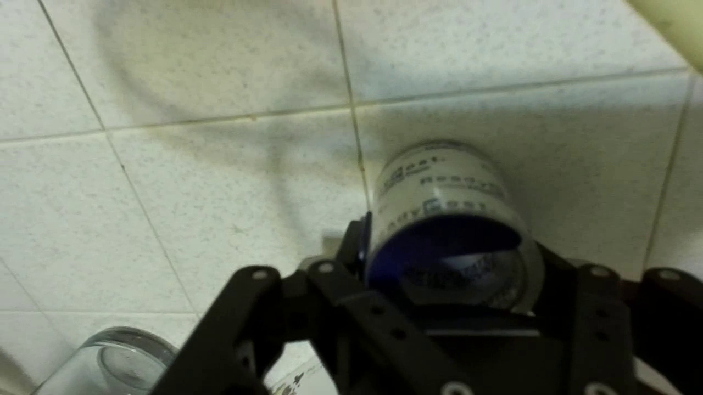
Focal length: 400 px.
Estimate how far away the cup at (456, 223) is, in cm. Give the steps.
Physical span ≈ 4.8 cm
Endpoints: (372, 217), (528, 229)
Span in the image = √((528 − 372)² + (229 − 217)²) = 156 px
Distance from the camera = focal length × physical span ÷ span in the image = 400 × 4.8 ÷ 156 = 12.3 cm
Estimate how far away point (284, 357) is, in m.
0.234
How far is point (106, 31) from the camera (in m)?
0.148
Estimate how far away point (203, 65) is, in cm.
14.9
